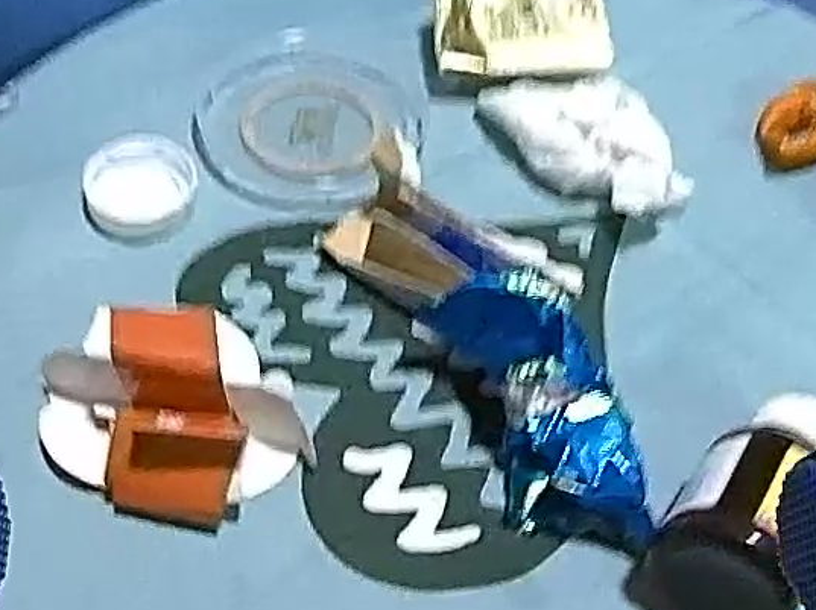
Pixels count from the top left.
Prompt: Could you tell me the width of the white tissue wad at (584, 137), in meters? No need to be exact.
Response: 0.07 m

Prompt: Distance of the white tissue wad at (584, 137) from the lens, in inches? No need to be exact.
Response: 13 in

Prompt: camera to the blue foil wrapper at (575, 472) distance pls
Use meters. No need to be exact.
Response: 0.24 m

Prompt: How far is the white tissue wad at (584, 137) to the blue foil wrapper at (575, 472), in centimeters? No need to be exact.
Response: 14 cm

